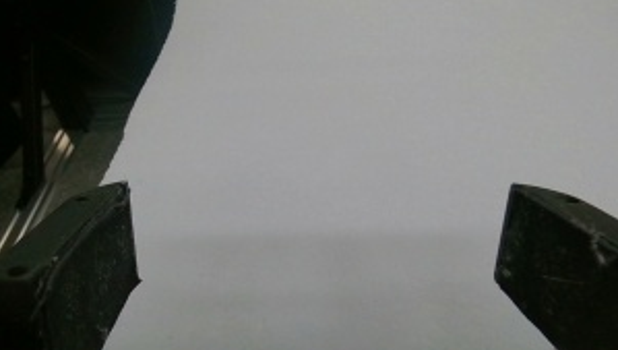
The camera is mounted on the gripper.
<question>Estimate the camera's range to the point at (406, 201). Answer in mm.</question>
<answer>Approx. 184 mm</answer>
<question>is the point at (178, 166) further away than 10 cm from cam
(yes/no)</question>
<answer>Yes</answer>
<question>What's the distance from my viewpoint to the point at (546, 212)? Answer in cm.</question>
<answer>Approx. 9.1 cm</answer>
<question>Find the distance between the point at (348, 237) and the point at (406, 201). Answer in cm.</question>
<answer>Approx. 3.0 cm</answer>
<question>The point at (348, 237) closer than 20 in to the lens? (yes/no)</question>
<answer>Yes</answer>
